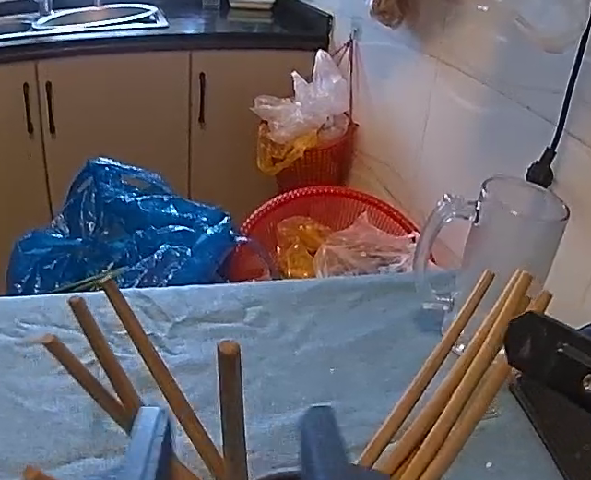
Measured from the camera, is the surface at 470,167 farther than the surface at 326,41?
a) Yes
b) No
b) No
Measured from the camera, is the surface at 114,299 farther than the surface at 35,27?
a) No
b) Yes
a) No
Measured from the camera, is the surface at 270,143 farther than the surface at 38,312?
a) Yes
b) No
a) Yes
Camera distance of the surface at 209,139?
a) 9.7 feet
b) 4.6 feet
b) 4.6 feet
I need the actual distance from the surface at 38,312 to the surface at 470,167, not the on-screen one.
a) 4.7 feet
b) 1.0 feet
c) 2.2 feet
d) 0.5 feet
c) 2.2 feet
